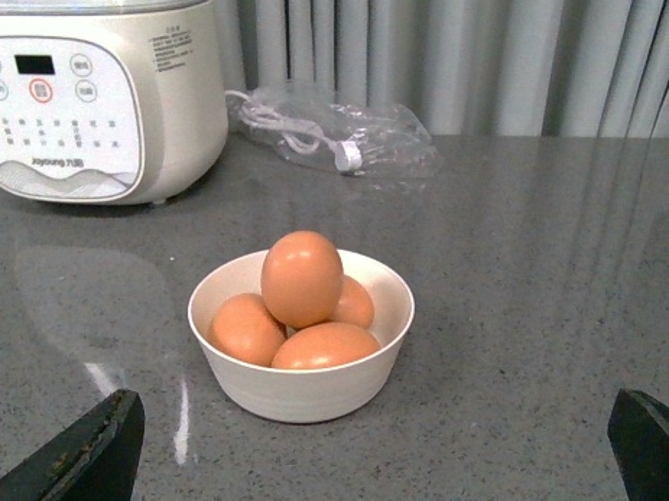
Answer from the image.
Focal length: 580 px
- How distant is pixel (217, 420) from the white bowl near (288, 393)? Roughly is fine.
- 0.05 meters
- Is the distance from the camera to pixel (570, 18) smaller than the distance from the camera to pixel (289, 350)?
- no
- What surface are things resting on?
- A dark grey speckled tabletop
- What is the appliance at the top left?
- A white Joyoung cooker
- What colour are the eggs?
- Brownish orange
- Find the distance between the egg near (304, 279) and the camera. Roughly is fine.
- 0.28 meters
